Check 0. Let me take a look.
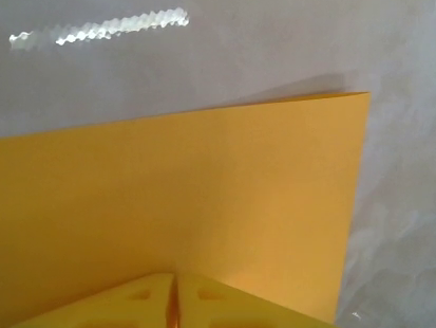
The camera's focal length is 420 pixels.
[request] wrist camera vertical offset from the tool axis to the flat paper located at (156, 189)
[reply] That's 1.1 inches up, gripper frame.
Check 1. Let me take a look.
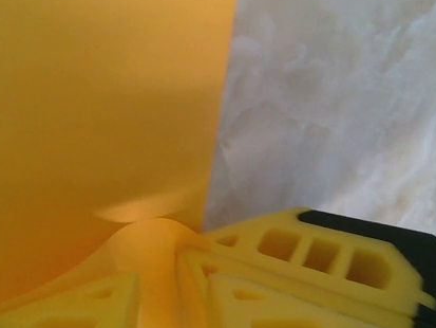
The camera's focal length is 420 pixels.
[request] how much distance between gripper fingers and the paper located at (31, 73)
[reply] About 2.2 inches straight-line.
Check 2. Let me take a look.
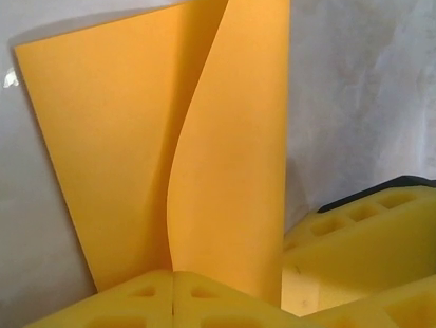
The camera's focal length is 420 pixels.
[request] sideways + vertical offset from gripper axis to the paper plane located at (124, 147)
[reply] It needs 0.4 inches to the left and 1.3 inches up.
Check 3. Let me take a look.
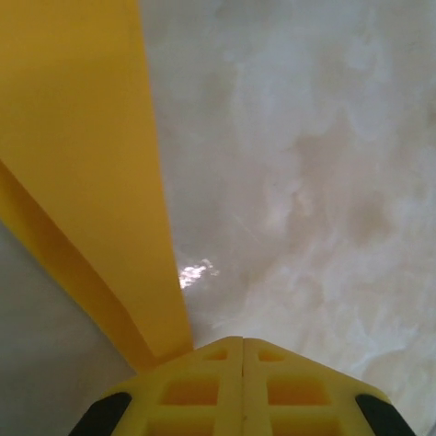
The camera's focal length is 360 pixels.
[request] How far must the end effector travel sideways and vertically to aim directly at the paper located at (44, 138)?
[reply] Move the gripper 1.5 inches to the left and 2.2 inches up.
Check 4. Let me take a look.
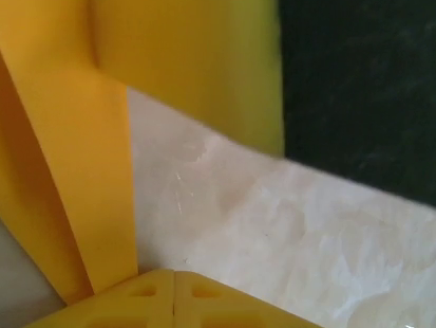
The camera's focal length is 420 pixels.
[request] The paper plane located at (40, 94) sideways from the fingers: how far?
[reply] About 0.9 inches to the left.
